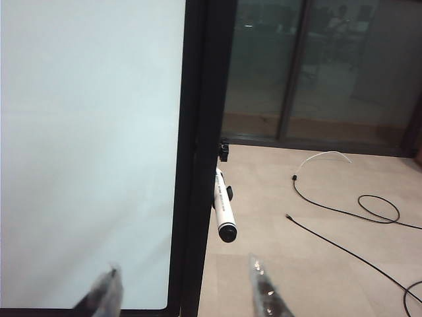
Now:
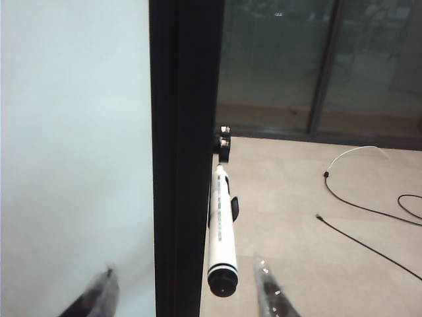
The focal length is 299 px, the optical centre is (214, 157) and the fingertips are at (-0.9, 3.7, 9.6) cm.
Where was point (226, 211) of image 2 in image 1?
[225, 194]
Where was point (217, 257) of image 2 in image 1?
[224, 219]
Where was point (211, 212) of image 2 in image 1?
[215, 195]
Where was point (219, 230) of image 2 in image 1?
[222, 205]
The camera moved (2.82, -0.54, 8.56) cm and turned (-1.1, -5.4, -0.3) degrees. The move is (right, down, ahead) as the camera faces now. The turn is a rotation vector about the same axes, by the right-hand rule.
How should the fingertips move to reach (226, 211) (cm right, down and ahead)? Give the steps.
Match in image 1: (225, 194)
Lens distortion: small
Without the rotation = (225, 194) rotated by (1.1, 5.4, 0.3) degrees = (253, 189)
Disparity in x = 253 - 226 = 27 px
Pixels from centre = 253 - 214 = 39 px
Depth = (focal length * move right - pixels from centre * move ahead) / disparity = (299 * 2.82 - 39 * 8.56) / 27 = (843.18 - 333.84) / 27 = 509.34 / 27 = 18.9 cm
Right of the camera = (x - centre x) * depth / focal length = (226 - 214) * 18.9 / 299 = 0.8 cm
Down from the camera = (y - centre y) * depth / focal length = (211 - 157) * 18.9 / 299 = 3.4 cm
Offset = (right, down, depth) - fingertips = (0.8, 3.4, 18.9) - (-0.9, 3.7, 9.6) = (1.7, -0.3, 9.3) cm
Between the fingers? no
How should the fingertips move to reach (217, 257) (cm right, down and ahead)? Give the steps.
Match in image 1: (224, 219)
Lens distortion: small
Without the rotation = (224, 219) rotated by (1.1, 5.4, 0.3) degrees = (252, 214)
Disparity in y = 214 - 257 = -43 px
Pixels from centre = 214 - 157 = 57 px
Depth = (focal length * move down - pixels from centre * move ahead) / disparity = (299 * (-0.54) - 57 * 8.56) / (-43) = (-161.46 - 487.92) / (-43) = -649.38 / (-43) = 15.1 cm
Right of the camera = (x - centre x) * depth / focal length = (217 - 214) * 15.1 / 299 = 0.2 cm
Down from the camera = (y - centre y) * depth / focal length = (257 - 157) * 15.1 / 299 = 5.1 cm
Offset = (right, down, depth) - fingertips = (0.2, 5.1, 15.1) - (-0.9, 3.7, 9.6) = (1.1, 1.4, 5.5) cm
Between the fingers? no
